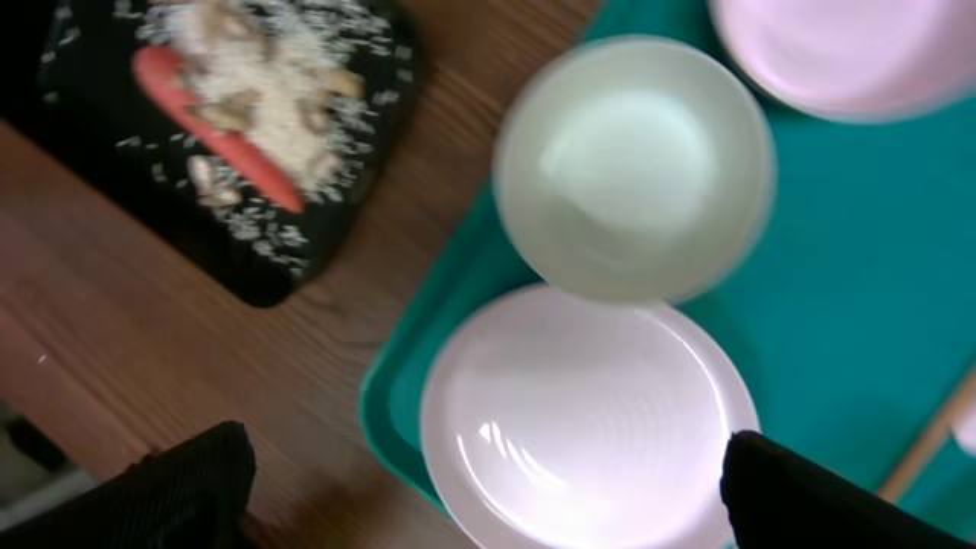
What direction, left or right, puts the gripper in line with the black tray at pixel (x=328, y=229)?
left
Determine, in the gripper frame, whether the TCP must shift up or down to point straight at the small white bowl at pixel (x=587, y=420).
down
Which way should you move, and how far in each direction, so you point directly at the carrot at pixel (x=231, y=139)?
6.1 inches left; 0.6 inches up
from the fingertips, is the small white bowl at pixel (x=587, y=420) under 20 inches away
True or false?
true
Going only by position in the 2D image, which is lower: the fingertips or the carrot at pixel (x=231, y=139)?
the fingertips
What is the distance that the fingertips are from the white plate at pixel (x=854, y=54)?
10.2 inches
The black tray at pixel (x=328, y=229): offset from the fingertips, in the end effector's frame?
3.9 inches left; 1.5 inches down; 8.6 inches forward
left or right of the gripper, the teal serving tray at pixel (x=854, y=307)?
right
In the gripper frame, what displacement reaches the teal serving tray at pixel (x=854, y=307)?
7.4 inches right; 2.1 inches down; 5.9 inches forward
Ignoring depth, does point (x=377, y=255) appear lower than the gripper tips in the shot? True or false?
false
